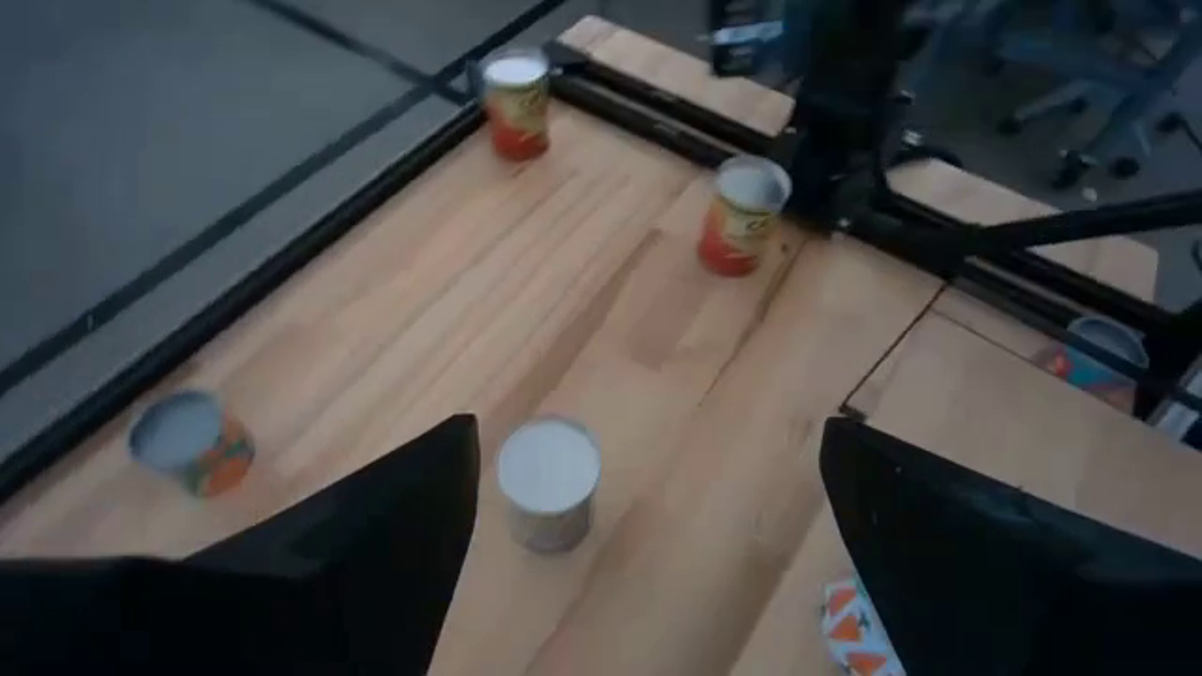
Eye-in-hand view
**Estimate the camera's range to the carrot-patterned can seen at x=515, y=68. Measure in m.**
0.63 m

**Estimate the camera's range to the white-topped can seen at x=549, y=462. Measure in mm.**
396 mm

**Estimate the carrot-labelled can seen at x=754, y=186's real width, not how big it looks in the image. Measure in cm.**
6 cm

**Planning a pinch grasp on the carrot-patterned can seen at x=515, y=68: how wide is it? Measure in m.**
0.07 m

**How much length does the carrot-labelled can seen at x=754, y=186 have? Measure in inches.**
5 in

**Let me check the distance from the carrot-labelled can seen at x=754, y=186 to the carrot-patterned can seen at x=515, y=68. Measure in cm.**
28 cm

